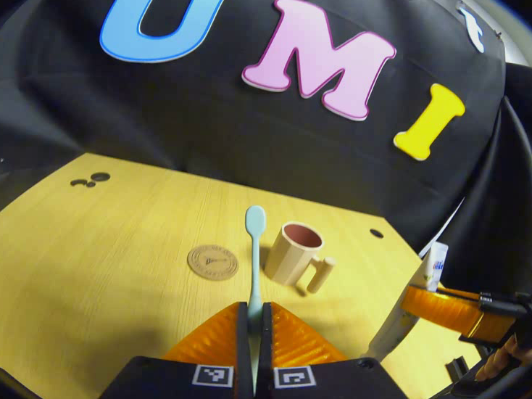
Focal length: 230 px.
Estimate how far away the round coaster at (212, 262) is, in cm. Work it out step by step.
Real size ≈ 9.1 cm
Edge pixels: (187, 262), (238, 262)
Size in pixels = 238 - 187 = 51 px
Distance = focal length × real size / size in pixels = 230 × 9.1 / 51 = 41.0 cm
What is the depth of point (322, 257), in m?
0.490
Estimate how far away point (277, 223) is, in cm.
58.2
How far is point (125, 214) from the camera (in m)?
0.433
